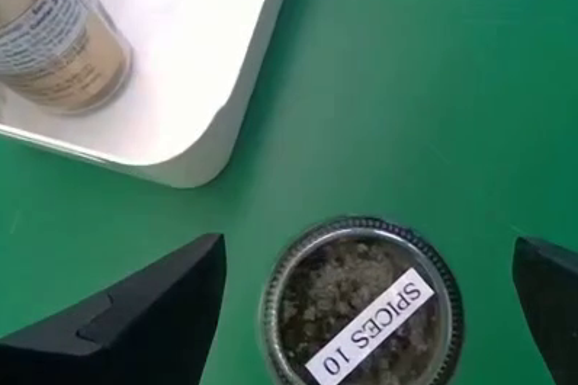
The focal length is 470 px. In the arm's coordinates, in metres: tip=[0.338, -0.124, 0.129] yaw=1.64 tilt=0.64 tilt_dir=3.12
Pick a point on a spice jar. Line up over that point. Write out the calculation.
Spice jar: pixel (363, 323)
Going straight down, the gripper lands at: (345, 266)
Offset right in the picture ~ 0.004 m
Offset up in the picture ~ -0.015 m
Picture right, in the arm's axes = (cos(yaw), sin(yaw)) = (cos(1.64), sin(1.64)) = (-0.069, 0.998)
Picture up, in the arm's axes = (-sin(yaw), cos(yaw)) = (-0.998, -0.069)
Move = offset right * picture right + offset up * picture up = 0.004 * (-0.069, 0.998) + (-0.015) * (-0.998, -0.069) = (0.015, 0.005) m
Goal = tip + move = (0.338, -0.124) + (0.015, 0.005) = (0.353, -0.119) m
Length of the move = sqrt(0.015**2 + 0.005**2) = 0.016 m
Lined up before moving (within 0.02 m)? 0.016 < 0.02, so yes
